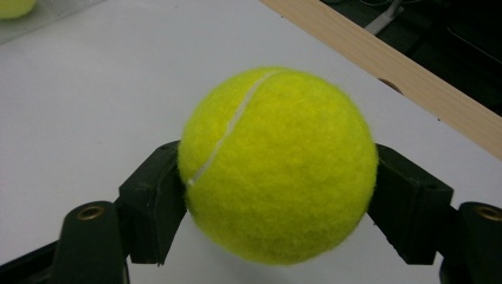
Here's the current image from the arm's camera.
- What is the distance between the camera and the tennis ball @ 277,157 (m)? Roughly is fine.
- approx. 0.07 m
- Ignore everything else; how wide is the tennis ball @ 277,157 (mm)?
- approx. 57 mm
